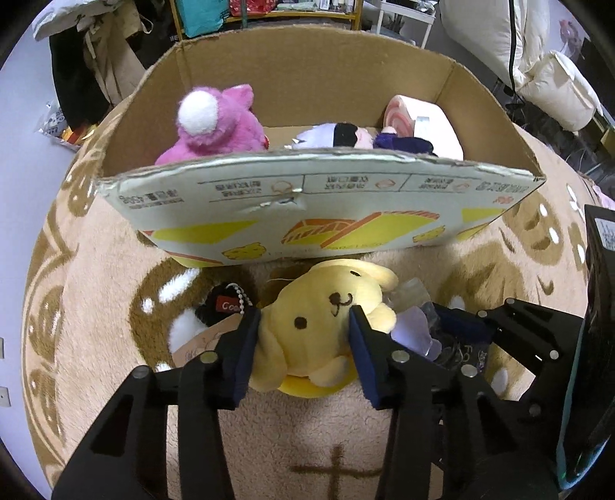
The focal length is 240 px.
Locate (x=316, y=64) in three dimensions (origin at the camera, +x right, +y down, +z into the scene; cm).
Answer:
(1.1, -15.2, 15.0)

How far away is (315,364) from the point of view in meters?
0.104

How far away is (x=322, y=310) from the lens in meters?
0.113

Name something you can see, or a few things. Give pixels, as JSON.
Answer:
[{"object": "rug", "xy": [96, 307]}]

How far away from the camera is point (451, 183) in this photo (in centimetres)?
8.7

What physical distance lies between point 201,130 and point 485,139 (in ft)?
0.676

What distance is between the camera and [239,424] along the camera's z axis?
130 millimetres

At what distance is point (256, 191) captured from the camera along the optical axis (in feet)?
0.268

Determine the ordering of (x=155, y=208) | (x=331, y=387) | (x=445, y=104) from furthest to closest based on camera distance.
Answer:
1. (x=445, y=104)
2. (x=331, y=387)
3. (x=155, y=208)

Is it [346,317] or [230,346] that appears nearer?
[230,346]

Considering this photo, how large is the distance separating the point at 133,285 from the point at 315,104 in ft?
0.740

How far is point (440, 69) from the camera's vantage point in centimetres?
14.4

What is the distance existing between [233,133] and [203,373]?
0.111m

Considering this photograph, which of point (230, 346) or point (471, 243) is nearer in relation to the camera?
point (230, 346)

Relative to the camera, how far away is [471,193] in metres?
0.098

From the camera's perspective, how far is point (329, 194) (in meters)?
0.090

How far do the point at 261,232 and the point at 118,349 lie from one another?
15.9 cm

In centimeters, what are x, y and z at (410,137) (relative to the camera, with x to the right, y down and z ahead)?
(8.1, -8.6, 15.2)
